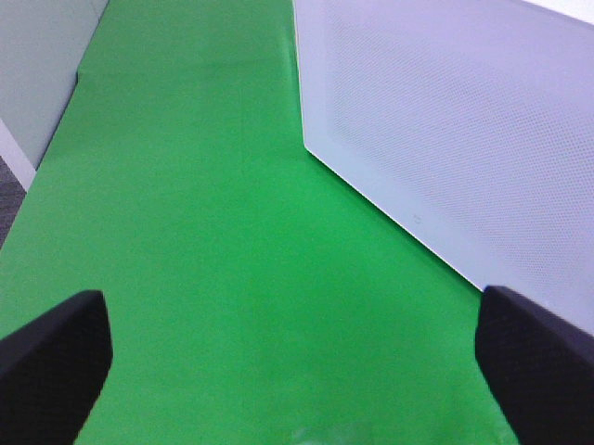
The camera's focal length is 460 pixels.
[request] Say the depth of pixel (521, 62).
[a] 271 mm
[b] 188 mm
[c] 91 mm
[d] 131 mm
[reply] a
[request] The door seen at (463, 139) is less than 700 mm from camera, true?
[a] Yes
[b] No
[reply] a
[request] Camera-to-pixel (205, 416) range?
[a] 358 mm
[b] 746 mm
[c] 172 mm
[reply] a
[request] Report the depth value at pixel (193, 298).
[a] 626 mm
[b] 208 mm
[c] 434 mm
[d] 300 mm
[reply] c
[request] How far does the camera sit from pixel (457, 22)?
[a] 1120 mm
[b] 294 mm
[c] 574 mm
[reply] b
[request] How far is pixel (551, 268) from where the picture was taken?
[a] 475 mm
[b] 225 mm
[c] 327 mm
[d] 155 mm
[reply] c
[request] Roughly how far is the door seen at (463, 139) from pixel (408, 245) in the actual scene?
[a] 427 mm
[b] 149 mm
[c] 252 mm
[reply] b
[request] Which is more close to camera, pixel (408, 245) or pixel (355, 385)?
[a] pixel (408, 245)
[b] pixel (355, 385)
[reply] b
